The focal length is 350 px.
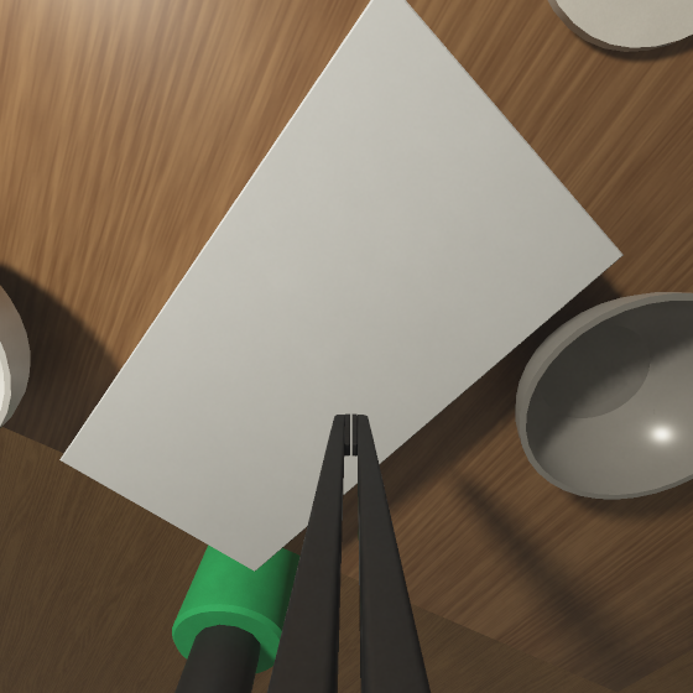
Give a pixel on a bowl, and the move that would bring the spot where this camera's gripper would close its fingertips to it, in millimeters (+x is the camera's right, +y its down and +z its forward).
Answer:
[613,399], offset (148, 1, 60)

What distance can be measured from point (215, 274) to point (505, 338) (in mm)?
128

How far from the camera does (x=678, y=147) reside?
0.152 meters

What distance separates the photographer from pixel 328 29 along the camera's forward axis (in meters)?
0.140

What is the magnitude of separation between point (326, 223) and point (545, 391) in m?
0.151

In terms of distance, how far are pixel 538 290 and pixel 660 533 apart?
22.3 cm

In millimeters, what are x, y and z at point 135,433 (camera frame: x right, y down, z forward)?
(-109, 45, 180)

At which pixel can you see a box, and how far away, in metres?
(342, 293), 0.148 metres

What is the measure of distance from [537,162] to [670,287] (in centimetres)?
11.1

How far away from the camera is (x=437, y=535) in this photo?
246 mm

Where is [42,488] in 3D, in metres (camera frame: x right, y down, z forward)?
(-1.312, 0.612, 1.509)

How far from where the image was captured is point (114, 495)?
59.54 inches

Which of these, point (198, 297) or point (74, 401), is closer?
point (198, 297)

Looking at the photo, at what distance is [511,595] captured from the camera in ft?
0.880

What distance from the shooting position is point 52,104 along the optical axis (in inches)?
6.04

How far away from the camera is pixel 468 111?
122 mm

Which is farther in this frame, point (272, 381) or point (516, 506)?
point (516, 506)

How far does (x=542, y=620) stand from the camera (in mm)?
278

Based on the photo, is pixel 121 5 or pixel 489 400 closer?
pixel 121 5
